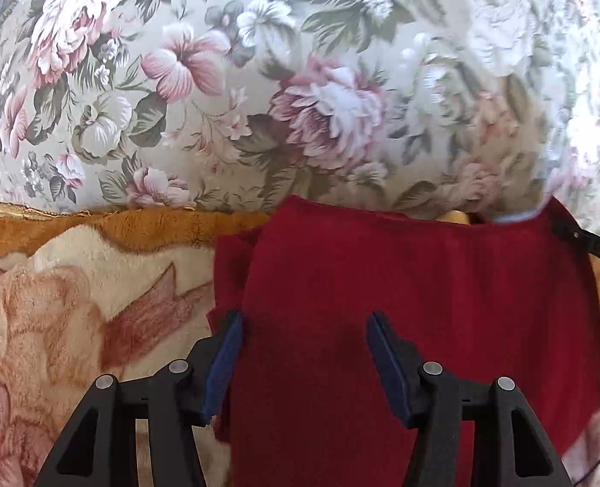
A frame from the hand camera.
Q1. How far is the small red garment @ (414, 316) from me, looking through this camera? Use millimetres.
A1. Depth: 129mm.

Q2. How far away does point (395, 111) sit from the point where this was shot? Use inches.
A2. Its depth is about 7in.

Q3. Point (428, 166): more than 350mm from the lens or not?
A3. no

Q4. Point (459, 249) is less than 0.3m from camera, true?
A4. yes

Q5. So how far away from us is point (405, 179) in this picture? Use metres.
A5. Somewhere near 0.20m.

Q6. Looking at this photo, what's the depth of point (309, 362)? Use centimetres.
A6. 11cm from the camera.

